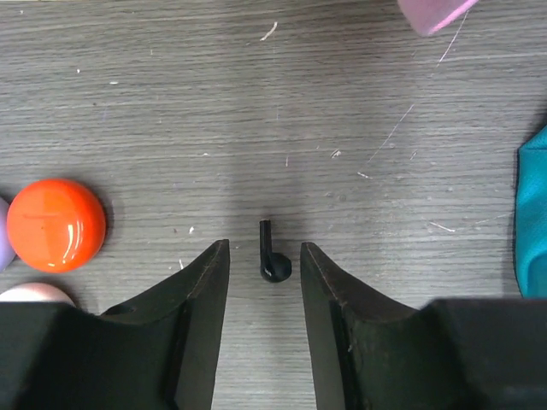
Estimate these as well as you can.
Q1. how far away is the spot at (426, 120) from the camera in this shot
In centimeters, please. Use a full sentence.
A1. The camera sees the spot at (426, 120) at a depth of 16.8 centimeters.

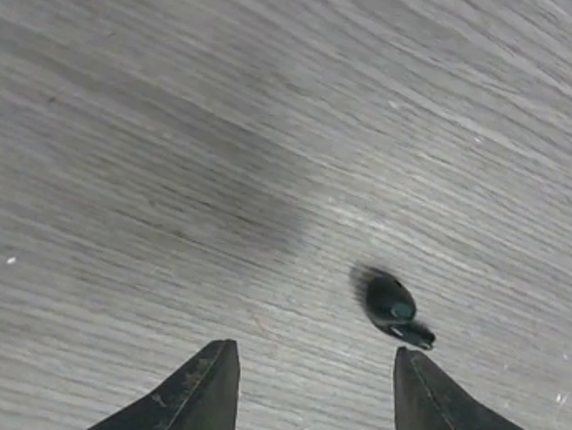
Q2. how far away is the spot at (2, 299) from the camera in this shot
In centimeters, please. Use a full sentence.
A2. The camera sees the spot at (2, 299) at a depth of 16.5 centimeters.

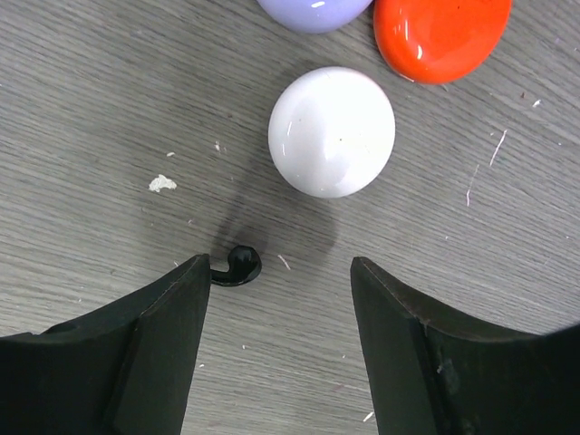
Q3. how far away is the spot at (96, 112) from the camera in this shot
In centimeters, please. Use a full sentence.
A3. The camera sees the spot at (96, 112) at a depth of 13.1 centimeters.

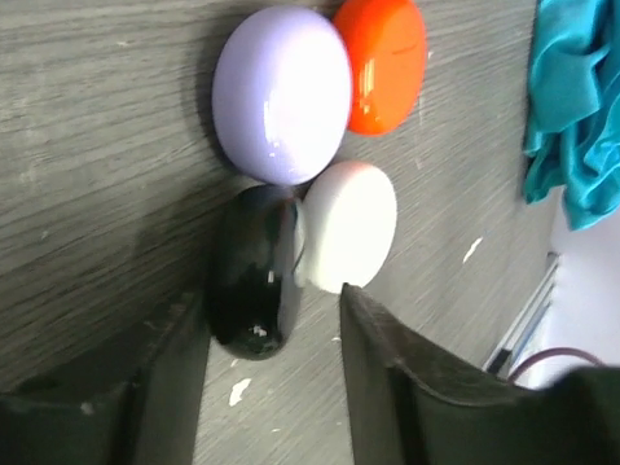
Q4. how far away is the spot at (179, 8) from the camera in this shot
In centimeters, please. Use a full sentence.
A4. The camera sees the spot at (179, 8) at a depth of 12.1 centimeters.

